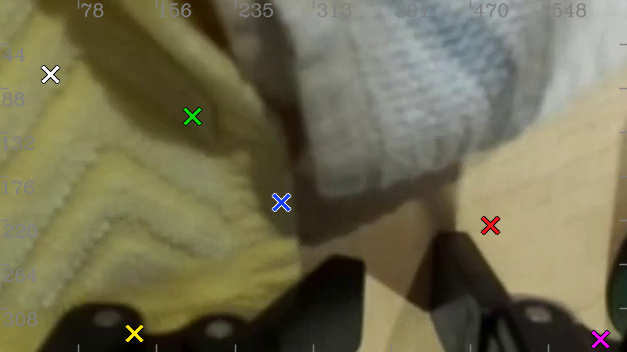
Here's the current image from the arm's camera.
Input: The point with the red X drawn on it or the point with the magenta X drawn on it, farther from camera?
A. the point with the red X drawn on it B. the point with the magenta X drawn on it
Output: A. the point with the red X drawn on it
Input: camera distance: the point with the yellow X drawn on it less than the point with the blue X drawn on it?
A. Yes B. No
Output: A. Yes
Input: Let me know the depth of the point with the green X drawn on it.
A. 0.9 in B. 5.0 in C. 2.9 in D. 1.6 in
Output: B. 5.0 in
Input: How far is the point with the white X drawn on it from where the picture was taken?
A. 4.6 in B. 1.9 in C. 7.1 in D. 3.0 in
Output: A. 4.6 in
